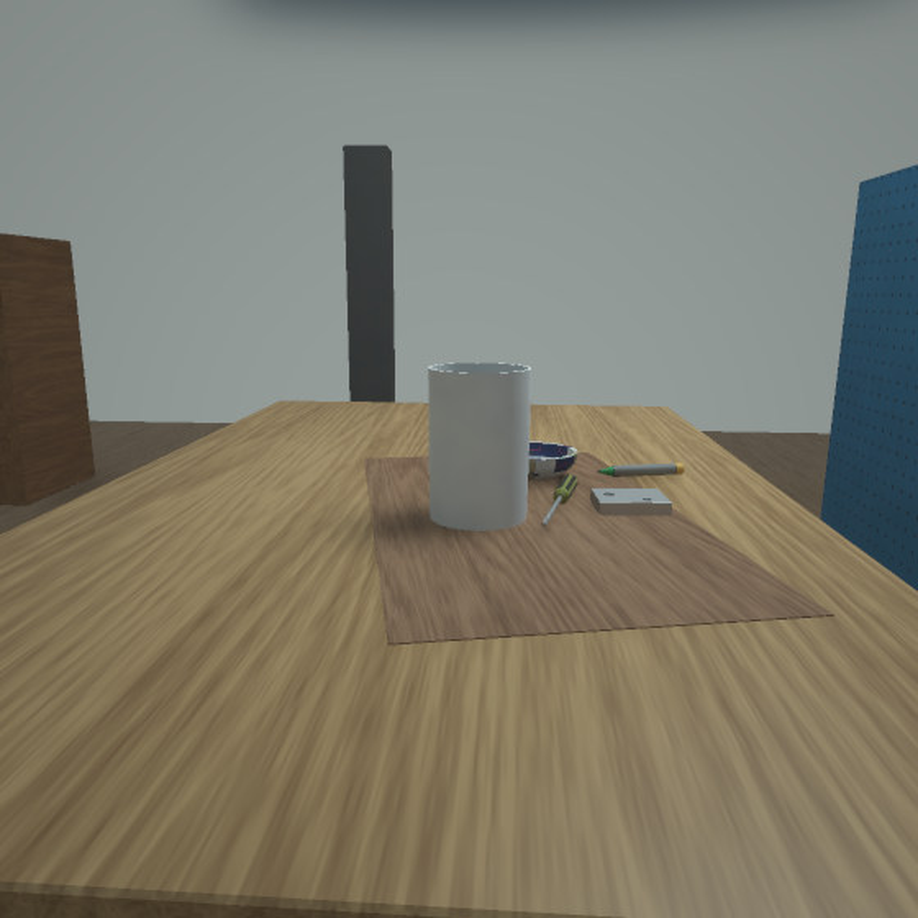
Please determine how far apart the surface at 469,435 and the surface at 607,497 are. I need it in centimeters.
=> 15 centimeters
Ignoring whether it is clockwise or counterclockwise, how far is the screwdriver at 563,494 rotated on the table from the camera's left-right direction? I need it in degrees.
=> 73°
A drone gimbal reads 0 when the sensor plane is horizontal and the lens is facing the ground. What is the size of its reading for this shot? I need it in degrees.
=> 77°
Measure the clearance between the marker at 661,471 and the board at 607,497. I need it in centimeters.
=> 9 centimeters
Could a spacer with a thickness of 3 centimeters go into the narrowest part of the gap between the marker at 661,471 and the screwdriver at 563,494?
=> yep
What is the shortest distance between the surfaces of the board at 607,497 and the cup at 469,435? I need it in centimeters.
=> 6 centimeters
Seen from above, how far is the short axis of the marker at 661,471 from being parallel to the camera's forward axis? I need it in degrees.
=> 10°
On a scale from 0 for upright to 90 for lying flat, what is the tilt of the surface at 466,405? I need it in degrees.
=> 0°
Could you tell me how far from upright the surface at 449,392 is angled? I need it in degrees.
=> 0°
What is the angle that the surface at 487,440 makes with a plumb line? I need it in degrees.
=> 0°
